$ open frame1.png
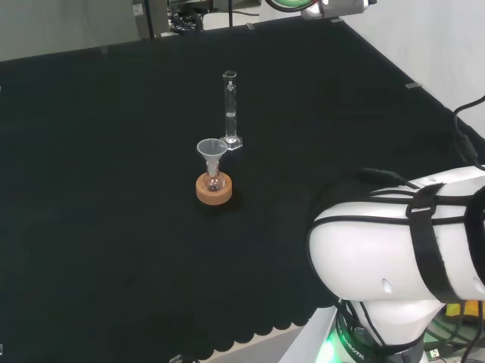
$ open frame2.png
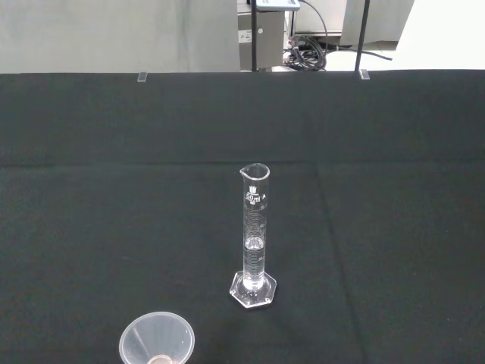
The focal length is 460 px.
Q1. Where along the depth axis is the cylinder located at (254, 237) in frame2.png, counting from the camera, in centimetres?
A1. Approximately 52.8 centimeters.

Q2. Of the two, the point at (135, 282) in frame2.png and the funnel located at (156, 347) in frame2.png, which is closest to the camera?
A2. The funnel located at (156, 347) in frame2.png.

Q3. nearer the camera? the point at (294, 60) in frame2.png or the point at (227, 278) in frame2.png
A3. The point at (227, 278) in frame2.png.

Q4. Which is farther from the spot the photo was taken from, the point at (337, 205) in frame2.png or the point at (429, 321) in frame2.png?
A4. The point at (337, 205) in frame2.png.

